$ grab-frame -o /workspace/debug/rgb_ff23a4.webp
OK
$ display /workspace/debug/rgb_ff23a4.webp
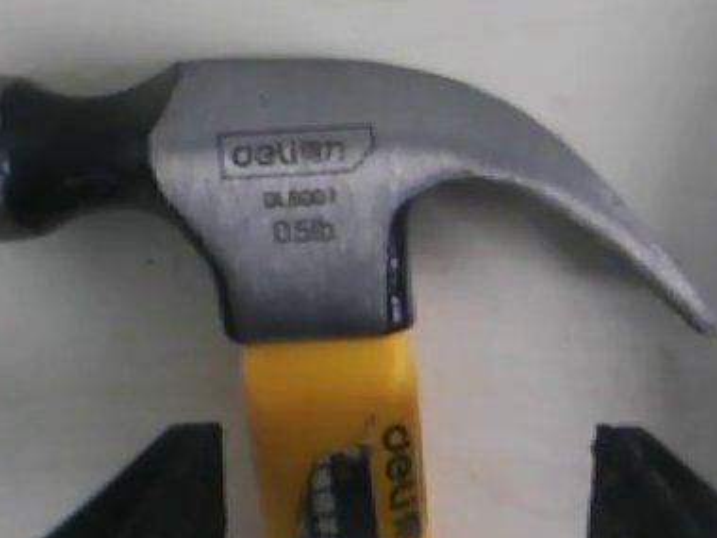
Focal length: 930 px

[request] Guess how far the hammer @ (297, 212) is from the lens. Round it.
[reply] 11 centimetres
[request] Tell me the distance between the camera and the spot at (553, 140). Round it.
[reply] 12 centimetres
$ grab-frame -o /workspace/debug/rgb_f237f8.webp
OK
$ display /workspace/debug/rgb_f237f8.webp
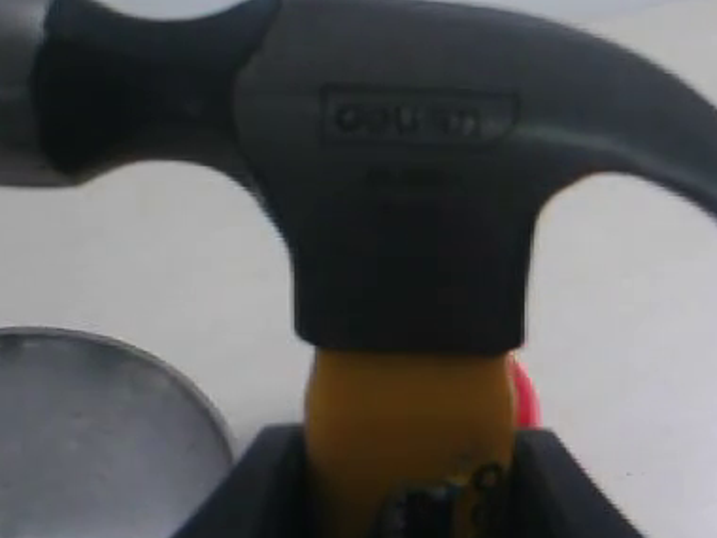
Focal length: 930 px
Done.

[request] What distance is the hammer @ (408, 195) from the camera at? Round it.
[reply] 9 centimetres
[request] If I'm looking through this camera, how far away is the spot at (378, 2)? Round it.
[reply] 9 centimetres
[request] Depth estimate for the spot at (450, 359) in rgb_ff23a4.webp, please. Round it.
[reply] 15 centimetres
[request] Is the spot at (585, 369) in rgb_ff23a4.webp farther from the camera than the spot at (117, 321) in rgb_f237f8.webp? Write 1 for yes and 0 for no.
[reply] 0
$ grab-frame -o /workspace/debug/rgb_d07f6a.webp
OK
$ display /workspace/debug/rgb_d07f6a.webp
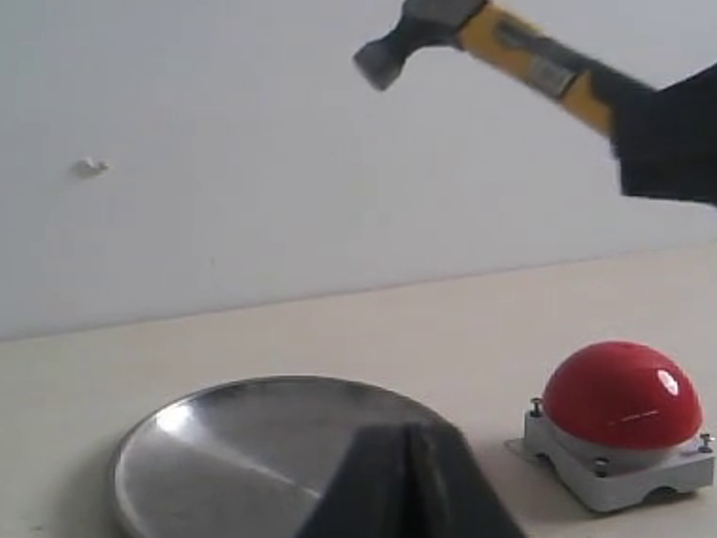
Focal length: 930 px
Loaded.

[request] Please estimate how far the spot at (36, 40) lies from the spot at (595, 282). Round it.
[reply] 52 centimetres
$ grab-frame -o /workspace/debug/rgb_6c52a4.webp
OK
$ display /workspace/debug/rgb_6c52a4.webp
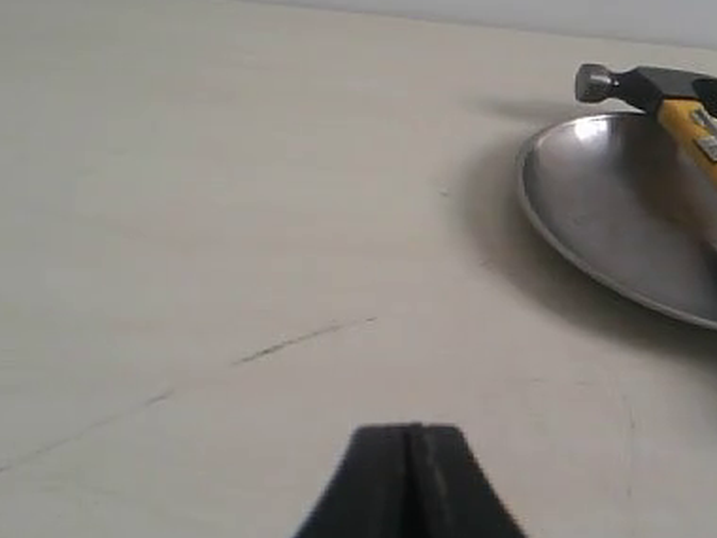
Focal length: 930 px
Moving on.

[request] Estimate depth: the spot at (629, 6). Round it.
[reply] 68 centimetres
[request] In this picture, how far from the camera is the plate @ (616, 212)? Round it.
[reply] 49 centimetres
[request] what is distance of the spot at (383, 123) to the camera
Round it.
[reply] 54 centimetres
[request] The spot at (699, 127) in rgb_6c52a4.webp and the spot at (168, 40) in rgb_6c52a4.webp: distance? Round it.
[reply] 33 centimetres
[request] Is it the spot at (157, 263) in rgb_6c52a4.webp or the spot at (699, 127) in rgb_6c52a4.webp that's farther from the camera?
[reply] the spot at (699, 127) in rgb_6c52a4.webp
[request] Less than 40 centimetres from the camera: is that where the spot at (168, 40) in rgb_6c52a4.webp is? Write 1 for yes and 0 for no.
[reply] 0
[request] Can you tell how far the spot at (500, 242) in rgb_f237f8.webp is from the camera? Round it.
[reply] 9 centimetres
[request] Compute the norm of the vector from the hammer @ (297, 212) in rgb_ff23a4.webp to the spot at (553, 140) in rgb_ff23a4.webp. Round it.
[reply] 4 centimetres
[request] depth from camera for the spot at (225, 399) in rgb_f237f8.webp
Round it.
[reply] 48 centimetres
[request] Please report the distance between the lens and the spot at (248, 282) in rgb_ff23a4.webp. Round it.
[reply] 12 centimetres
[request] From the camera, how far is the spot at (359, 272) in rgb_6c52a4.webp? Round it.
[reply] 43 centimetres
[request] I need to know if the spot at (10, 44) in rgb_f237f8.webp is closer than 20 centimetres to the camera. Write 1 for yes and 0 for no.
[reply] 1
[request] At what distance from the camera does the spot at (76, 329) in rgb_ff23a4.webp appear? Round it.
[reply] 15 centimetres
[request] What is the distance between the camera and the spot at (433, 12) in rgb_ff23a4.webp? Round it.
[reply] 14 centimetres
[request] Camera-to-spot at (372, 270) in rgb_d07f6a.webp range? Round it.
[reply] 81 centimetres
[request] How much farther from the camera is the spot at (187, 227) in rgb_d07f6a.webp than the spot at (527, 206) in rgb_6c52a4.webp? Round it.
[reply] 27 centimetres
